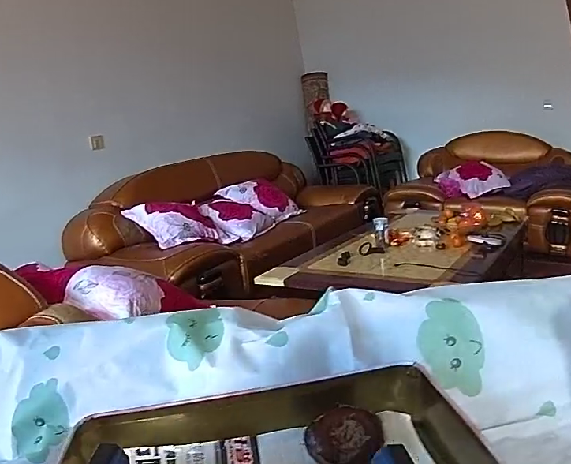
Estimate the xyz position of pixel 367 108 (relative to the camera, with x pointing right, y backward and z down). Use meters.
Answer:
(0.779, -4.459, -1.184)

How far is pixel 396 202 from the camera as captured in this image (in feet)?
11.62

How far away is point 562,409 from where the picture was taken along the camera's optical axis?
0.830ft

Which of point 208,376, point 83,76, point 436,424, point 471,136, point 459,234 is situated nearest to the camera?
point 436,424

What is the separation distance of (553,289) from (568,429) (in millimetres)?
104

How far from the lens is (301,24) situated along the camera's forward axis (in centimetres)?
462.1

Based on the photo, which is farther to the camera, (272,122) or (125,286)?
(272,122)

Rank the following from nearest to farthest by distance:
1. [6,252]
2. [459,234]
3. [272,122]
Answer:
1. [459,234]
2. [6,252]
3. [272,122]

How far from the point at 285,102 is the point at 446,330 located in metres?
4.29

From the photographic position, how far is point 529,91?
12.070ft

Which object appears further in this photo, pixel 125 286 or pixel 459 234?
pixel 459 234

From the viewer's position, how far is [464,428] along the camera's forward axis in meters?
0.20

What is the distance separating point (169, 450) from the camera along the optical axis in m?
0.26

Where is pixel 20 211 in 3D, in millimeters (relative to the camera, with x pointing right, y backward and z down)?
(-1436, -2378, -168)

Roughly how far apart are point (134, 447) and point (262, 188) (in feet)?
10.06

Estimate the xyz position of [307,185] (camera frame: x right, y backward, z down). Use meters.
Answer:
(0.183, -4.065, -0.396)

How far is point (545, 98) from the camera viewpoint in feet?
11.88

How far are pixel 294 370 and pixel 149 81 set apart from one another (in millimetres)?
3232

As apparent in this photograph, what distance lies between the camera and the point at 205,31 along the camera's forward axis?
3.63m

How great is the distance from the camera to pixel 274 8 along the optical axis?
14.316 ft

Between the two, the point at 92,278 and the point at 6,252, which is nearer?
the point at 92,278

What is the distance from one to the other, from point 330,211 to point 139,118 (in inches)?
56.29

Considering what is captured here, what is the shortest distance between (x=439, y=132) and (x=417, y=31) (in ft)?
3.14
